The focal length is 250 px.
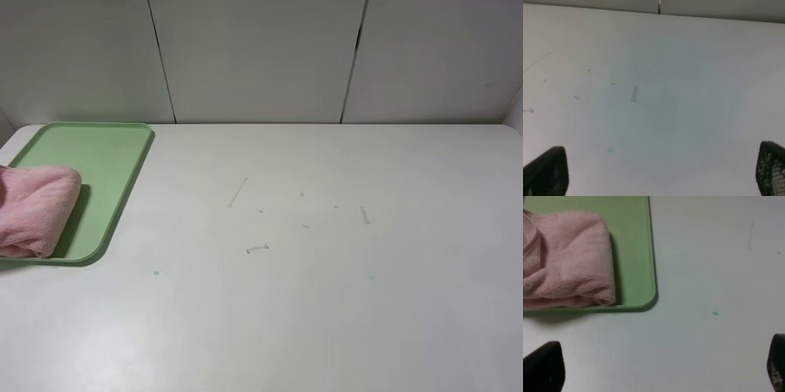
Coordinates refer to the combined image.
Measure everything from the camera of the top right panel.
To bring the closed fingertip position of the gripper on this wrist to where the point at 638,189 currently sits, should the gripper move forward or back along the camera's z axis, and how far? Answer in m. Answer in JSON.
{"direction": "forward", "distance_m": 0.247}

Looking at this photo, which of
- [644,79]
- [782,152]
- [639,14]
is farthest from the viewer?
[639,14]

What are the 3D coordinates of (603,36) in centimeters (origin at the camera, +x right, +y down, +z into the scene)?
(-11.9, -15.2, 60.2)

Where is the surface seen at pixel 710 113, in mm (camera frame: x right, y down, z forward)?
(106, 26, 459)

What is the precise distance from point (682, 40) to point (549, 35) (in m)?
0.322

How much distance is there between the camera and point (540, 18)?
65.1 cm

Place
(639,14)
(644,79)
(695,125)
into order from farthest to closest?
(639,14)
(644,79)
(695,125)

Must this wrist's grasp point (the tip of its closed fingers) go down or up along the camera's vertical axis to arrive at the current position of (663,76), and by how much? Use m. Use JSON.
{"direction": "up", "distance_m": 0.080}

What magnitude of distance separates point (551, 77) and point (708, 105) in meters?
0.322

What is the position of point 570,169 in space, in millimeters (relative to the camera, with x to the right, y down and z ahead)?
(-129, 109, 388)

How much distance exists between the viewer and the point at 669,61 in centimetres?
55.0

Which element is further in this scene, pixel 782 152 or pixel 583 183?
pixel 583 183

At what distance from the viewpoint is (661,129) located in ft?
1.425

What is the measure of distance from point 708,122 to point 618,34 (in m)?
0.320

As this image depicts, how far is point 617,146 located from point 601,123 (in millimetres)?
55

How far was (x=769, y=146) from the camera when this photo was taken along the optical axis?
11.0 centimetres

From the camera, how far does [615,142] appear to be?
1.368 ft

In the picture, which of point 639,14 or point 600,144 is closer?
point 600,144

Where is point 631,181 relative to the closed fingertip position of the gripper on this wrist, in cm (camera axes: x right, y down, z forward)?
(-3.8, 9.3, 25.5)

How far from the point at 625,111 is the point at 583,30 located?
0.914 ft

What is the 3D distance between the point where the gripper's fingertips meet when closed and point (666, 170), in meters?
0.278

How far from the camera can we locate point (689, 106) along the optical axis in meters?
0.469

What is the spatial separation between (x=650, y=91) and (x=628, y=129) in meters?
0.099

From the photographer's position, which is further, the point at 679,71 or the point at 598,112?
the point at 679,71

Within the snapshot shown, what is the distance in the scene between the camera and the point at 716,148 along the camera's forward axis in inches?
16.18

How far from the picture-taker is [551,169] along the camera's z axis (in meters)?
0.101

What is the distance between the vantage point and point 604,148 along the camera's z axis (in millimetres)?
410
